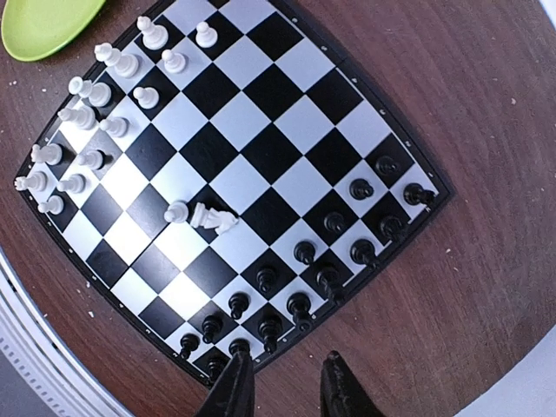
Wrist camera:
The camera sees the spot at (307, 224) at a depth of 0.214 m.
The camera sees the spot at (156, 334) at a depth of 0.222 m.
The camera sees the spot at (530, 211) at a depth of 0.246 m.
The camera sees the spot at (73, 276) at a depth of 0.226 m.
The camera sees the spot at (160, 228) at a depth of 0.208 m.
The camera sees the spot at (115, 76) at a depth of 0.190 m.
